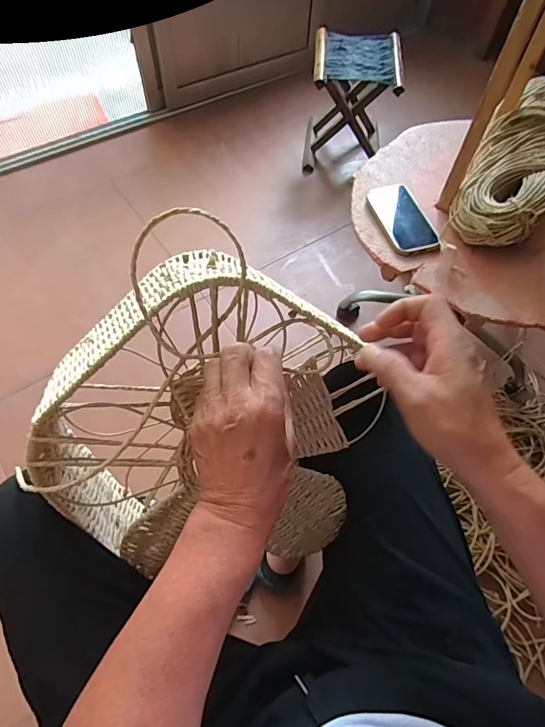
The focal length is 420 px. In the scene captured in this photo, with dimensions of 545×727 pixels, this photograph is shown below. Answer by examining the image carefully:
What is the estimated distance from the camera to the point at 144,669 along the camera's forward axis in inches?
10.50

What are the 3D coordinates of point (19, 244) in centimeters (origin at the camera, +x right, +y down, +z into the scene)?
(-76.3, -35.8, 127.1)

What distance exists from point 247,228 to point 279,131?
47.4 cm

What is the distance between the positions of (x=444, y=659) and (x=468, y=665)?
0.02 meters

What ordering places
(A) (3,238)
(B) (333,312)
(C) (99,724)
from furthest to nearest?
(A) (3,238)
(B) (333,312)
(C) (99,724)

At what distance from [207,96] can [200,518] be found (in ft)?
5.48

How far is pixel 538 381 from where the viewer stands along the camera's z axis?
1.04 metres

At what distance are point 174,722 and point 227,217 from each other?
125.3 cm

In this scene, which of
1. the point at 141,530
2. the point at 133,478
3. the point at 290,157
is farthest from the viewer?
the point at 290,157

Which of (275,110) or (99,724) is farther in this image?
(275,110)

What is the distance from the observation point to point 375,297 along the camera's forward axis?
104.2 centimetres

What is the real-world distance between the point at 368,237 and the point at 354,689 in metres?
0.64

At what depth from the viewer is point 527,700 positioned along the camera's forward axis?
377 mm

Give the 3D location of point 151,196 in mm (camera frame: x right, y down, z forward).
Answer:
(-395, -543, 1376)

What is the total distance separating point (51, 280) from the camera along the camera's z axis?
48.41 inches

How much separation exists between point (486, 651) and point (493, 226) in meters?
0.57

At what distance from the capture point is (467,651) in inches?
15.27

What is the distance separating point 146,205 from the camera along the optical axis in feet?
4.44

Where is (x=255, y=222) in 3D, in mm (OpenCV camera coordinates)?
(-52, -429, 1286)

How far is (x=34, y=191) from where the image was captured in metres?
1.36

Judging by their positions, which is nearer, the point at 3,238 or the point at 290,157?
the point at 3,238

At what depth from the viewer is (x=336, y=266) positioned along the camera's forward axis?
122.0cm

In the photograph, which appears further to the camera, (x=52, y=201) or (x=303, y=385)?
(x=52, y=201)
